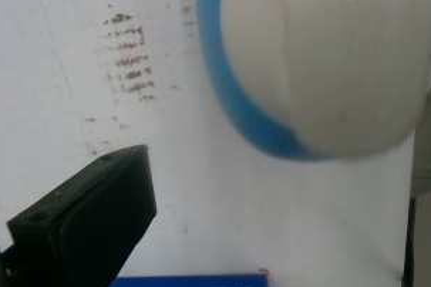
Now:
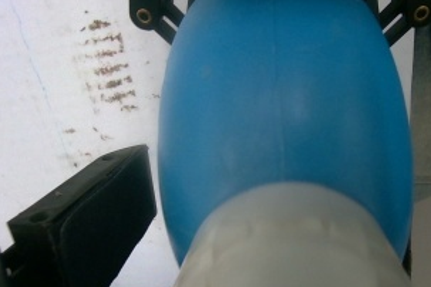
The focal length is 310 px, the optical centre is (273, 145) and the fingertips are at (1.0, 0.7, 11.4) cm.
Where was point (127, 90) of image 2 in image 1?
[146, 81]
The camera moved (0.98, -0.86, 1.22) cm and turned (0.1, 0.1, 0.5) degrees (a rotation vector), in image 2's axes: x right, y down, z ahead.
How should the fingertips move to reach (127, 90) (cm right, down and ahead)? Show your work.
Match in image 1: (146, 81)
Lens distortion: small
With the camera's turn undone = (146, 81) rotated by (-0.1, -0.1, -0.5) degrees = (145, 83)
Disparity in x = 145 - 127 = 18 px
Pixels from centre = 145 - 273 = -128 px
Depth = (focal length · move right - pixels from centre · move ahead) / disparity = (310 · 0.98 - (-128) · 1.22) / 18 = (303.8 - (-156.16)) / 18 = 459.96 / 18 = 25.6 cm
Right of the camera ≈ -12.2 cm
Down from the camera ≈ -4.6 cm
From the fingertips = (right, down, depth) - fingertips = (-12.2, -4.6, 25.6) - (1.0, 0.7, 11.4) = (-13.2, -5.3, 14.2) cm
Between the fingers? no
